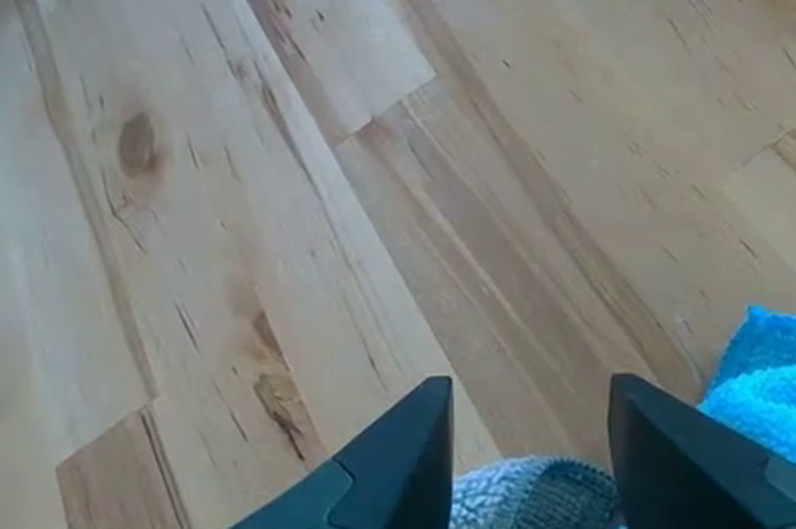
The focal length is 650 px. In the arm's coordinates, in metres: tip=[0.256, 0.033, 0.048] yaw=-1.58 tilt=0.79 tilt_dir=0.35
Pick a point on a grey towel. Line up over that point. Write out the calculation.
Grey towel: pixel (534, 502)
Spot straight below the gripper: (597, 447)
Error right in the image ~ -0.011 m
Error up in the image ~ -0.014 m
Image right, in the arm's axes = (cos(yaw), sin(yaw)) = (cos(-1.58), sin(-1.58)) = (-0.009, -1.000)
Image up, in the arm's axes = (-sin(yaw), cos(yaw)) = (1.000, -0.009)
Move = error right * image right + error up * image up = -0.011 * (-0.009, -1.000) + (-0.014) * (1.000, -0.009) = (-0.014, 0.011) m
New position = tip + move = (0.256, 0.033) + (-0.014, 0.011) = (0.242, 0.044) m
Length of the move = sqrt((-0.014)**2 + 0.011**2) = 0.018 m
Lined up already (within 0.02 m)? 0.018 < 0.02, so yes
